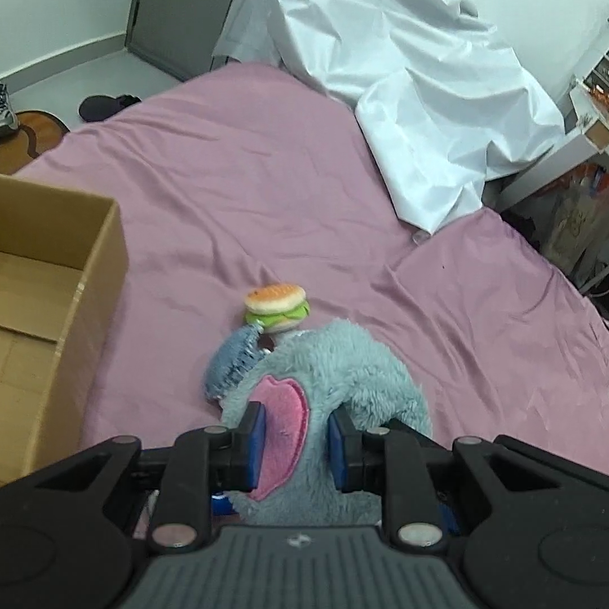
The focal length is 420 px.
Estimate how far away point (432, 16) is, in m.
0.636
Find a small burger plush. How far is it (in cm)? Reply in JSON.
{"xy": [278, 308], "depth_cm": 30.9}
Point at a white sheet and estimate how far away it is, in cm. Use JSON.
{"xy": [373, 21], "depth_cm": 60.3}
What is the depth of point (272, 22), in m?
0.563
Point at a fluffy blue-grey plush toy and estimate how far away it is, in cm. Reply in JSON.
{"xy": [338, 364], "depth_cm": 14.7}
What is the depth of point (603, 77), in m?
0.563
